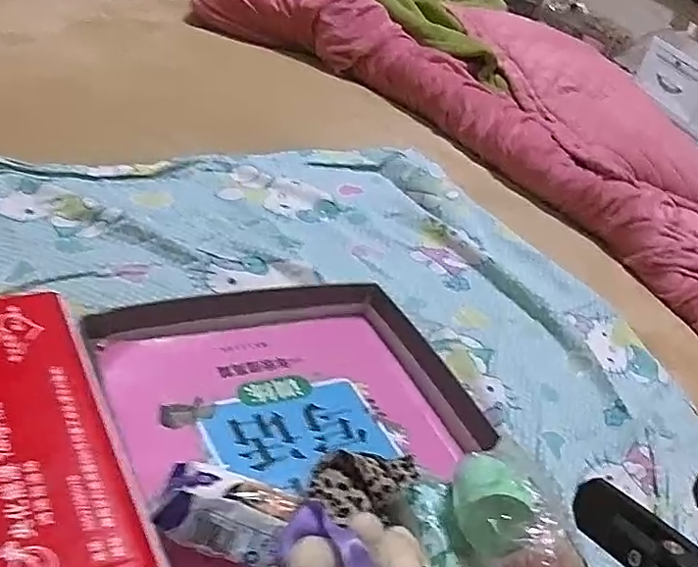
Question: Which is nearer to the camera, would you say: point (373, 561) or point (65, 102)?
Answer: Point (373, 561)

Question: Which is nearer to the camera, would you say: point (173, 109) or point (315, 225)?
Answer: Point (315, 225)

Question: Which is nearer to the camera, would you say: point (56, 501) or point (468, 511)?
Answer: Point (56, 501)

